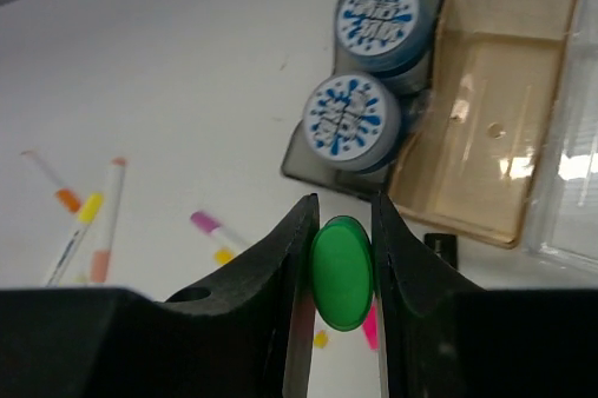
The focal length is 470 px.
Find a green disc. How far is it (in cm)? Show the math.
Location: (341, 273)
Endpoints: (339, 216), (344, 331)
Size in pixels = sqrt((344 - 339)^2 + (331 - 216)^2) = 115 px
True size: about 2.6 cm
Distance from the camera = focal length * true size / size in pixels = 470 * 2.6 / 115 = 10.6 cm
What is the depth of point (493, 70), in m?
0.346
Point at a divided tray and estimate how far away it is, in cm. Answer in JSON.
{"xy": [503, 132], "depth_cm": 33.2}
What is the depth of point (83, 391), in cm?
3.0
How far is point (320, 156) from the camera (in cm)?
30.2
